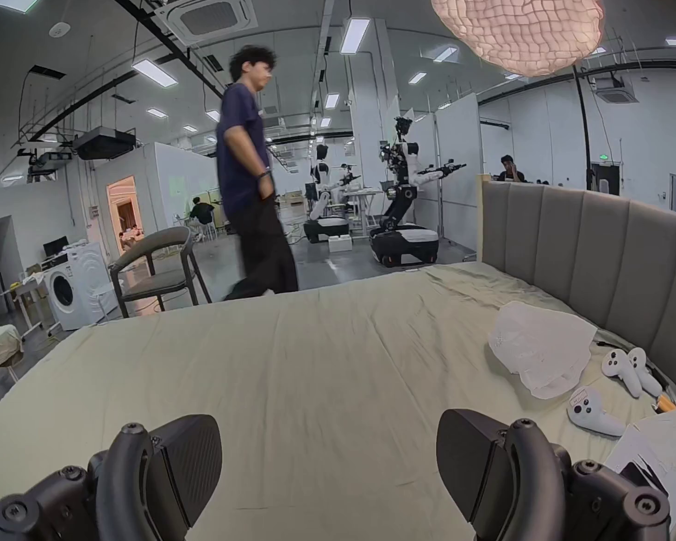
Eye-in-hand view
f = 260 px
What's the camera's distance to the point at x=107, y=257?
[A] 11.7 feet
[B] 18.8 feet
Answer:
[B]
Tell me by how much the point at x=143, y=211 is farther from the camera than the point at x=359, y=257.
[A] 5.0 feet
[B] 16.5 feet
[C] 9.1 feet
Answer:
[C]
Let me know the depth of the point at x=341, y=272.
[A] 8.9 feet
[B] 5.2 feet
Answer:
[A]
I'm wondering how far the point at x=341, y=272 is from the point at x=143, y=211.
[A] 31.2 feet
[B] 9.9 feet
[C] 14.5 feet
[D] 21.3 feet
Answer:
[D]
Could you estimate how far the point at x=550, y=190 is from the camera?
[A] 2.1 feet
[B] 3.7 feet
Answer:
[A]
